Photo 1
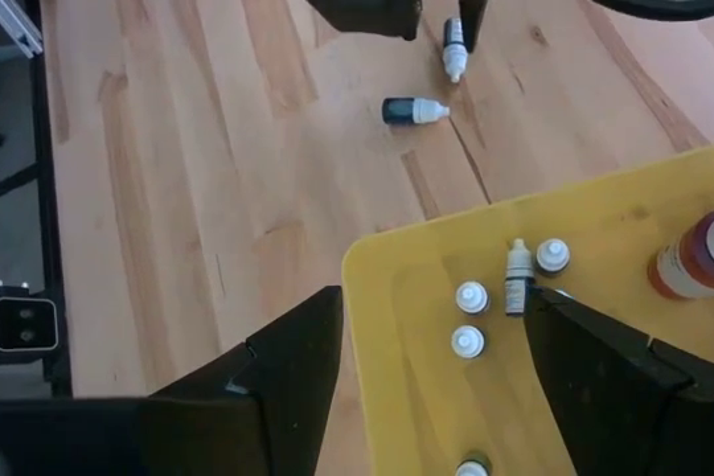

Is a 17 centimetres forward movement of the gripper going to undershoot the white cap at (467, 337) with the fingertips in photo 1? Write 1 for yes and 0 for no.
0
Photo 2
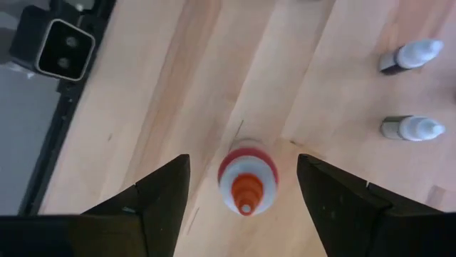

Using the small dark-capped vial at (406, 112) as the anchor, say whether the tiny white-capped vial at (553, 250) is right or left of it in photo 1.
Right.
